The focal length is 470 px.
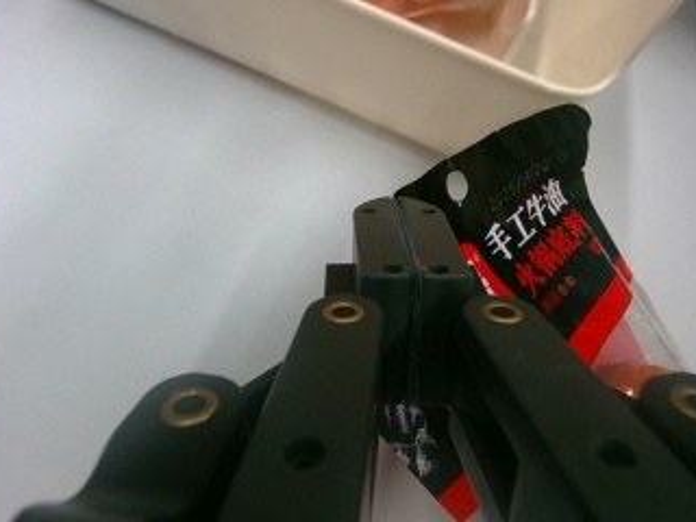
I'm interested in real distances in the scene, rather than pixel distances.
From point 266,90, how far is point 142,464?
0.550 ft

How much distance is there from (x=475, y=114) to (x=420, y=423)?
0.360 ft

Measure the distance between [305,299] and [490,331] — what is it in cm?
8.4

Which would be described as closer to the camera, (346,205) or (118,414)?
(118,414)

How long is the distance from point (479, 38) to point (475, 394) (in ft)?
0.66

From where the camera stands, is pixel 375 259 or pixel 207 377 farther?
pixel 375 259

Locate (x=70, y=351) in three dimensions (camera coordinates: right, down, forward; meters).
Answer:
(-0.074, 0.024, 0.127)

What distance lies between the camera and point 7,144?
0.15m

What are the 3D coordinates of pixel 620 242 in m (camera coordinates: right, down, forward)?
(0.117, -0.008, 0.197)

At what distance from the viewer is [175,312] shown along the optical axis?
0.456 ft

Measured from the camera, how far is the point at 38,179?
150 mm

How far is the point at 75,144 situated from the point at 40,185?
0.02m

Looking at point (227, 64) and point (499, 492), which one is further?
point (227, 64)

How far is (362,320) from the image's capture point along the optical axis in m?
0.08

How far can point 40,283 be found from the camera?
0.13 meters

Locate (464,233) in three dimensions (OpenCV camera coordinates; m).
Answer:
(0.030, -0.007, 0.121)

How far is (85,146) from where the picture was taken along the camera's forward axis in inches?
6.32

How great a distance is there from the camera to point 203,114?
179 mm

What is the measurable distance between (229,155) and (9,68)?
0.08 m

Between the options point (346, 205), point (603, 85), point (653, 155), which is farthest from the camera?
point (653, 155)

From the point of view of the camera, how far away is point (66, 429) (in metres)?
0.12

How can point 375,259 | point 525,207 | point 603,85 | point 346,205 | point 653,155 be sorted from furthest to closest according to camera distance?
point 653,155 → point 346,205 → point 603,85 → point 525,207 → point 375,259

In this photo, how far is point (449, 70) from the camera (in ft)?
0.49
